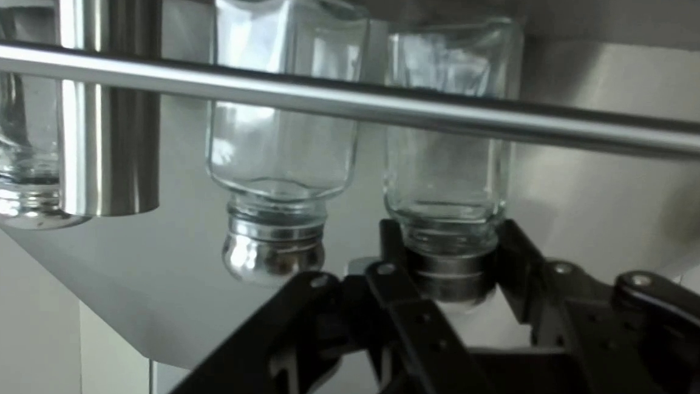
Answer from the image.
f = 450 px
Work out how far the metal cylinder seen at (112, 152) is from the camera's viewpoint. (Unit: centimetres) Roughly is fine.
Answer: Maybe 16 centimetres.
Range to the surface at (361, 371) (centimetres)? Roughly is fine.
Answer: Maybe 34 centimetres.
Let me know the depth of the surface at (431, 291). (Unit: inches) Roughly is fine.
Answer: Close to 6 inches.
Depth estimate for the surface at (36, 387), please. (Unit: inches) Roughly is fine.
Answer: It's about 27 inches away.
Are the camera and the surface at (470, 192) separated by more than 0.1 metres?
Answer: yes
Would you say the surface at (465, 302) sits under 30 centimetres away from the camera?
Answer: yes
